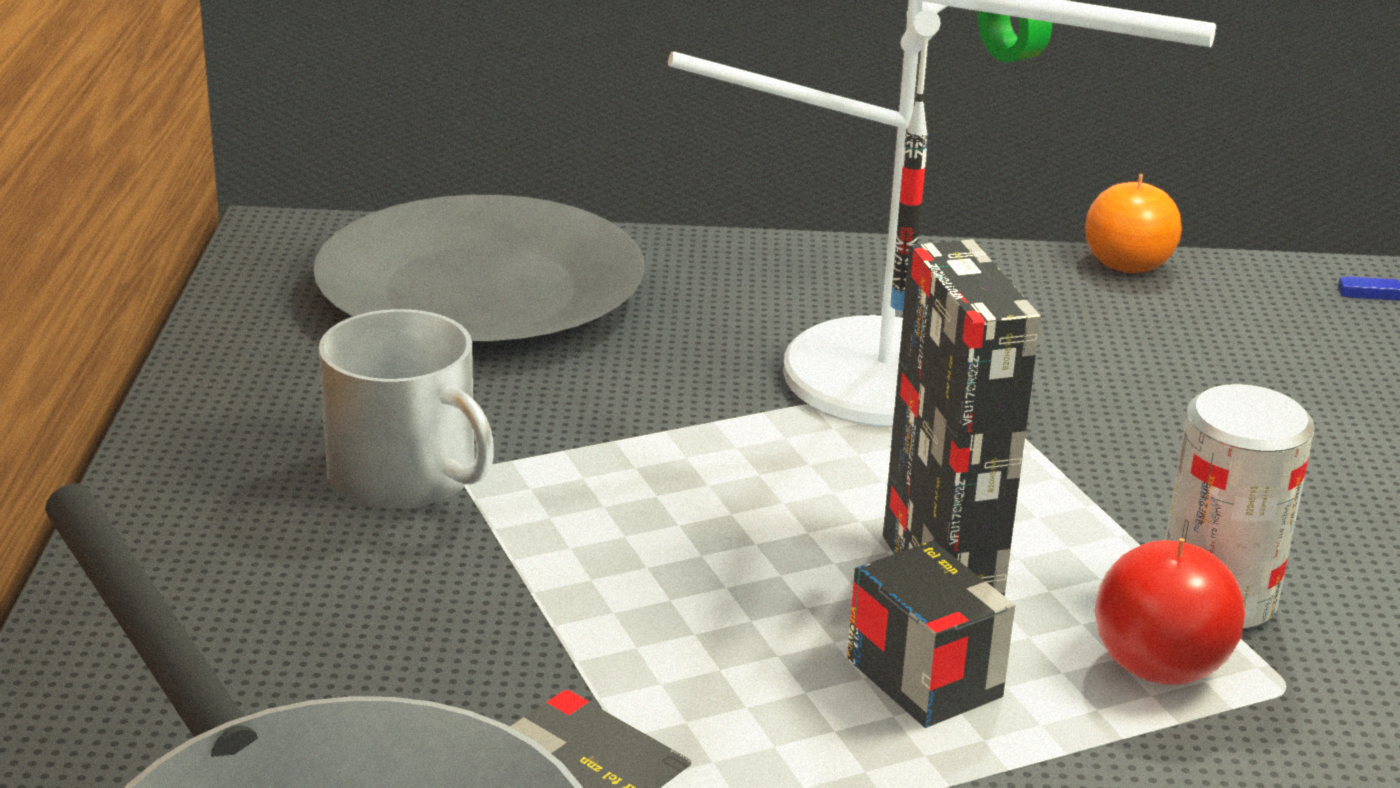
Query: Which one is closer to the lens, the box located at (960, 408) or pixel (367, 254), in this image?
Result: The box located at (960, 408)
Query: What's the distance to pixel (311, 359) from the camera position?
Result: Approximately 138 cm
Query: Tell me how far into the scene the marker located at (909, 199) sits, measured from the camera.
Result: Approximately 114 cm
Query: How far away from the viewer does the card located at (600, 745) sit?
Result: Approximately 105 cm
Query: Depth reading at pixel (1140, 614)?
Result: Approximately 107 cm
